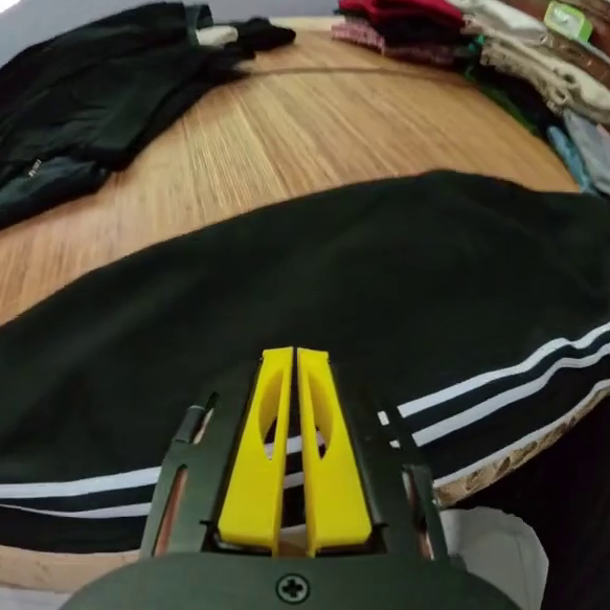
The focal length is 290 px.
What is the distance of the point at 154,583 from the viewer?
0.113 feet

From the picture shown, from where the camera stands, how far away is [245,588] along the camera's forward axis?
0.04m

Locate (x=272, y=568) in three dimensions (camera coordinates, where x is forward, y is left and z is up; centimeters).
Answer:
(4.0, 0.6, -4.8)

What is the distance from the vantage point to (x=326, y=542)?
52 millimetres

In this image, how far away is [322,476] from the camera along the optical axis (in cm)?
6.8

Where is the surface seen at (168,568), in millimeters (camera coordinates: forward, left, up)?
(38, 26, -49)

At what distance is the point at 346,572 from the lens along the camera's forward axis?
0.04 metres

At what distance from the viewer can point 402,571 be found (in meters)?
0.04

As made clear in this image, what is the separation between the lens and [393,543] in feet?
0.17

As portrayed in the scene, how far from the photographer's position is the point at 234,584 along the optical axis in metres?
0.04

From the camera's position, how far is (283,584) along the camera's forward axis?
1.51 inches

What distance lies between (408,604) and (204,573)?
0.04 meters

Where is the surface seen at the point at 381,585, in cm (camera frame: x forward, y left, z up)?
(3.7, -1.5, -5.1)
